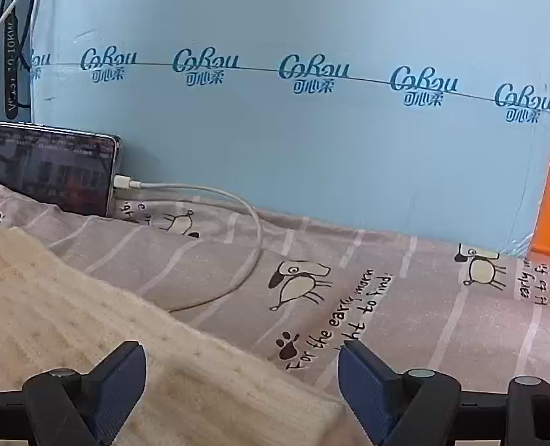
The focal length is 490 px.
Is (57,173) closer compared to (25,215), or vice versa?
(25,215)

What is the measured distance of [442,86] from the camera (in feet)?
1.156

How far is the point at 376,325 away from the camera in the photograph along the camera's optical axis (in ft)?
0.839

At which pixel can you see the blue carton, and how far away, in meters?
[321, 28], 0.351 meters

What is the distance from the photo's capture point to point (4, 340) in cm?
14.0

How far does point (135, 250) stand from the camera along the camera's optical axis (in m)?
0.320

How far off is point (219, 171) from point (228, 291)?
138mm

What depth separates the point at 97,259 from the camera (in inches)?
12.26

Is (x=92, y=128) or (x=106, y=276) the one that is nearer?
(x=106, y=276)

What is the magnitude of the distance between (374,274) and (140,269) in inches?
5.79

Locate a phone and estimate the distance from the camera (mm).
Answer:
(52,175), 393 mm

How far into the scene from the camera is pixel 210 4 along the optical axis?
0.355 meters

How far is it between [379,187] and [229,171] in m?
0.122

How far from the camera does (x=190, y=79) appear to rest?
14.76 inches

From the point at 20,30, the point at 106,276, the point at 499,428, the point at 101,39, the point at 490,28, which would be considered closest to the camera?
the point at 499,428

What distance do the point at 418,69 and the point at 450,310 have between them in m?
0.192

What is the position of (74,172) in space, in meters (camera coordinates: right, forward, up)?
(-0.169, 0.387, 0.044)

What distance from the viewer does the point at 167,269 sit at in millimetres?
304

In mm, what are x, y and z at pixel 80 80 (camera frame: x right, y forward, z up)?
(-166, 387, 124)
